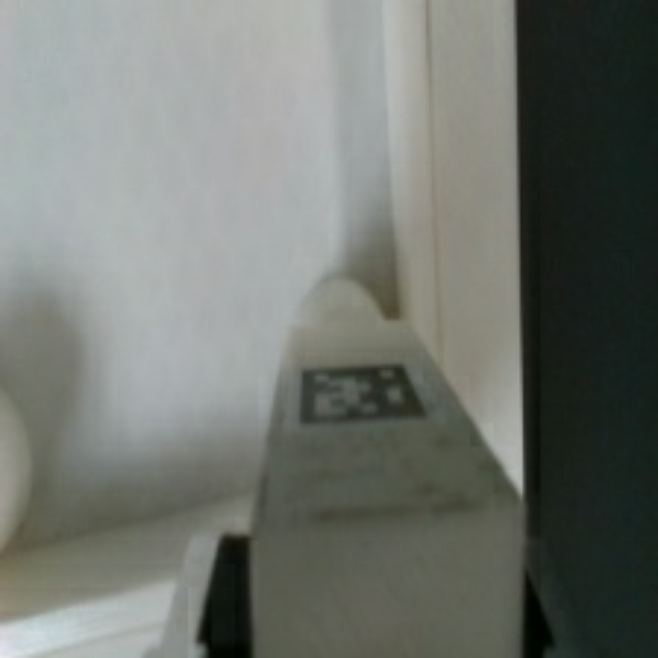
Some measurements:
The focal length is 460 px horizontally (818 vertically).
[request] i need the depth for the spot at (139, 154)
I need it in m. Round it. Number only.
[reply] 0.14
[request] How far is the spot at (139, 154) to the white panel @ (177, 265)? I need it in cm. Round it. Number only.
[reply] 2
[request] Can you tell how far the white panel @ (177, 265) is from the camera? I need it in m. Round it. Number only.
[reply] 0.14
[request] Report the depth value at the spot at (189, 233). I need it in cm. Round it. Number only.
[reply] 14
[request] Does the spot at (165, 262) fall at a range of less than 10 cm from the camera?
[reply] No.
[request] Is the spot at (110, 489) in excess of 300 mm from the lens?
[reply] No.
